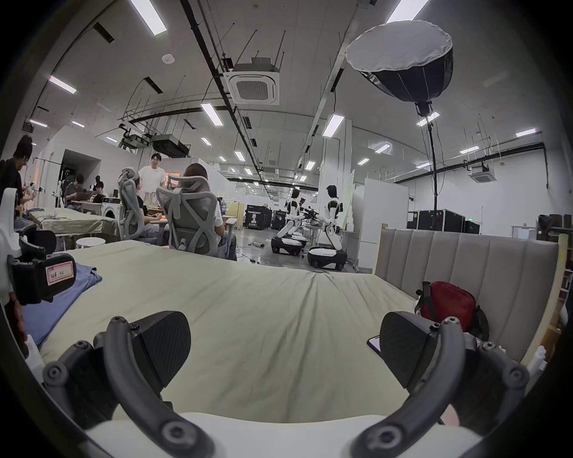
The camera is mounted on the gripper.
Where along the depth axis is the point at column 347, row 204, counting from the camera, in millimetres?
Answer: About 3505 mm.
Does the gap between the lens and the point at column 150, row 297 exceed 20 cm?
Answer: Yes.
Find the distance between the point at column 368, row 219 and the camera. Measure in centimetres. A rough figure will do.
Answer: About 288 cm.
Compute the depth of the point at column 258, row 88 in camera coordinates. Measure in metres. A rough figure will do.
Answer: About 2.47 m.
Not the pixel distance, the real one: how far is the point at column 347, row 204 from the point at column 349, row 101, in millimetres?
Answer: About 3821 mm.
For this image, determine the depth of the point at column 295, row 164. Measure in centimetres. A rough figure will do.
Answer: About 774 cm.
